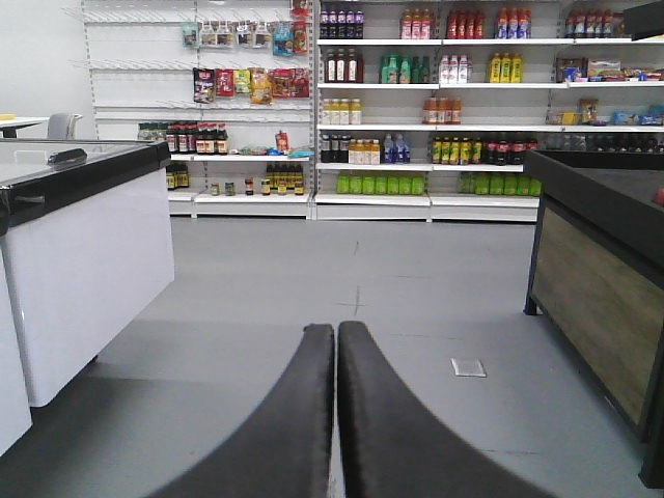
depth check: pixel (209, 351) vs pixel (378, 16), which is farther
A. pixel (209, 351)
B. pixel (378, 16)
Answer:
B
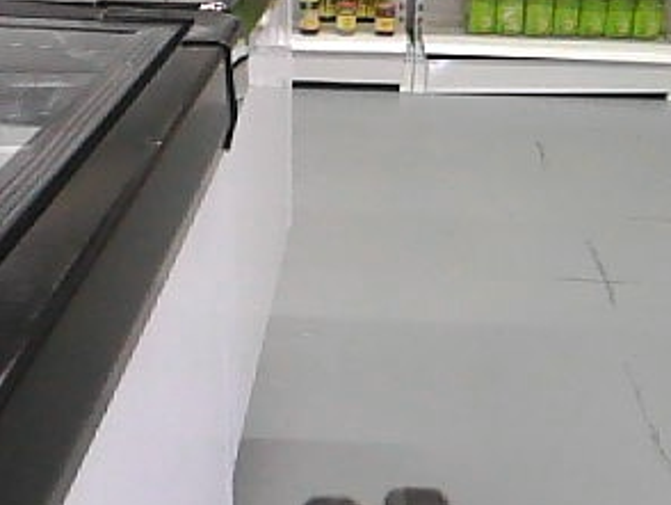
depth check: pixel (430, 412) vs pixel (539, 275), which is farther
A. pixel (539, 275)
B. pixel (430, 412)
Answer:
A
